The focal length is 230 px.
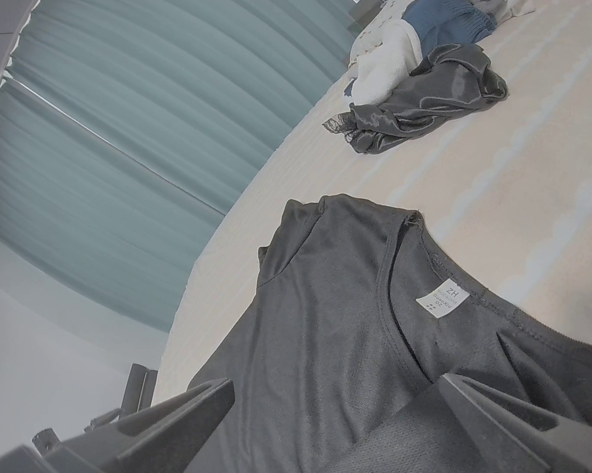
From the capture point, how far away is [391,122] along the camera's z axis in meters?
0.266

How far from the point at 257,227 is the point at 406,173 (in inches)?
16.64

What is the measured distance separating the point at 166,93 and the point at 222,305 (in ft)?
4.789

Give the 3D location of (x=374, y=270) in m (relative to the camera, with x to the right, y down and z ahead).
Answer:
(0.070, 0.030, 0.192)

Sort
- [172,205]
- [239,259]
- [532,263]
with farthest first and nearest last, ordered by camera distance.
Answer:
[172,205] → [239,259] → [532,263]

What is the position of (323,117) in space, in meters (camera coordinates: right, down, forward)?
(0.085, -0.414, 0.746)

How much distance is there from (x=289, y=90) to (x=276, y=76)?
0.118 meters

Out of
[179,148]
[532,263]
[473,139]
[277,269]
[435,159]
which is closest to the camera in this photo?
[532,263]

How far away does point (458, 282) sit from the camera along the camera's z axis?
0.406ft

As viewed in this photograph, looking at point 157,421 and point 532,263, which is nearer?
point 157,421

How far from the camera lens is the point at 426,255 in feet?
0.513

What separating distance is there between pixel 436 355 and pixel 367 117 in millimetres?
307

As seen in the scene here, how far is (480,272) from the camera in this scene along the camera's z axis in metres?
0.116

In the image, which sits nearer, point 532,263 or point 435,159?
point 532,263

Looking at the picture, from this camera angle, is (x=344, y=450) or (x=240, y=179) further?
(x=240, y=179)

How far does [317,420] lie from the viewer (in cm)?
14.8

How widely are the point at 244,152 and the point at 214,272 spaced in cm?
102.4

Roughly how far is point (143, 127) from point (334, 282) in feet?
5.621

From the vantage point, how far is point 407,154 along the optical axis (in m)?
0.251

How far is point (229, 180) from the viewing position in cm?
160.6

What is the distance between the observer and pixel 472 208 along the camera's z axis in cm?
14.4

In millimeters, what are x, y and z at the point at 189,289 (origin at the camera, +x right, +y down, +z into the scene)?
(-578, 268, 1155)

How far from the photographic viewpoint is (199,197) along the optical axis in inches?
64.33
